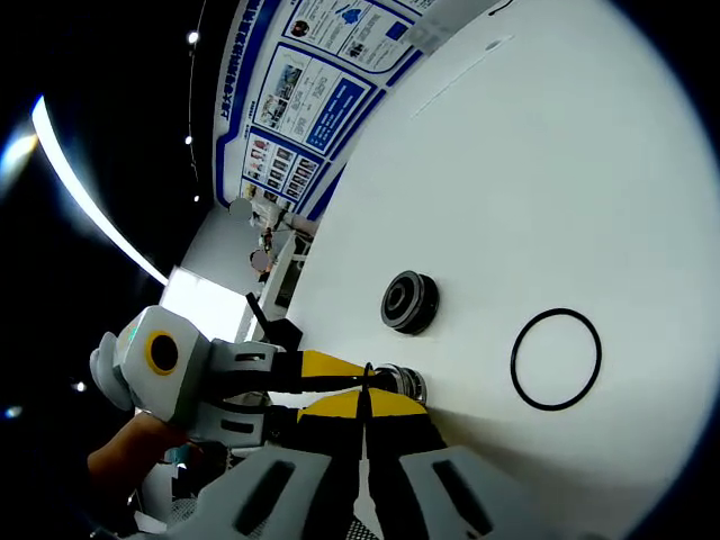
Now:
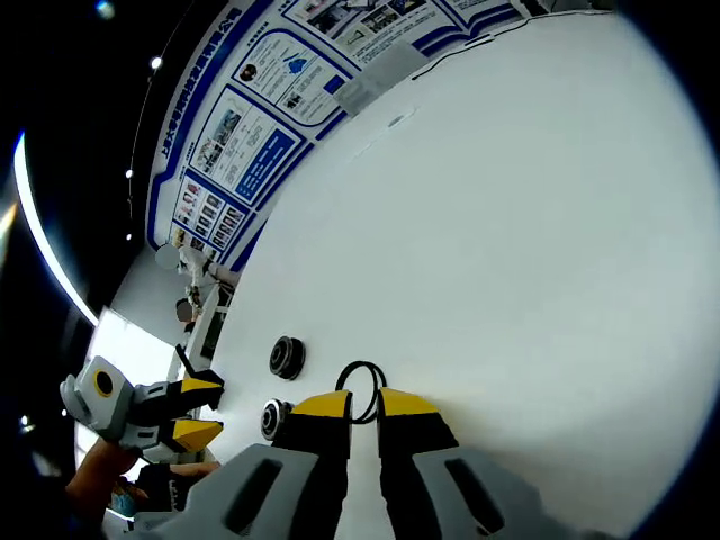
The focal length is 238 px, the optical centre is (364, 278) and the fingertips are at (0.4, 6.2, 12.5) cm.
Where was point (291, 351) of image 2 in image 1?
[423, 293]
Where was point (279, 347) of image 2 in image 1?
[401, 286]
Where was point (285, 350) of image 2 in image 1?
[413, 292]
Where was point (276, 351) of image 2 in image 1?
[395, 293]
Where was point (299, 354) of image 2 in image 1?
[432, 299]
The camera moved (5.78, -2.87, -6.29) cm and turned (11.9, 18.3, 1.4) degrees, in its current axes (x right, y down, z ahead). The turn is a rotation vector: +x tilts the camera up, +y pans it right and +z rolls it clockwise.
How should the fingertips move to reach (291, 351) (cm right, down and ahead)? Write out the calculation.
In image 1: (423, 293)
Lens distortion: too large to triangulate
Depth ≈ 20.7 cm
Right of the camera ≈ -6.8 cm
Down from the camera ≈ 6.8 cm
Offset = (right, down, depth) − fingertips = (-6.8, 6.8, 20.7) − (0.4, 6.2, 12.5) = (-7.2, 0.6, 8.2) cm
Between the fingers? no
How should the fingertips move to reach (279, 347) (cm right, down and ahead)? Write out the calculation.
In image 1: (401, 286)
Lens distortion: too large to triangulate
Depth ≈ 21.7 cm
Right of the camera ≈ -8.4 cm
Down from the camera ≈ 6.8 cm
Offset = (right, down, depth) − fingertips = (-8.4, 6.8, 21.7) − (0.4, 6.2, 12.5) = (-8.8, 0.6, 9.2) cm
Between the fingers? no
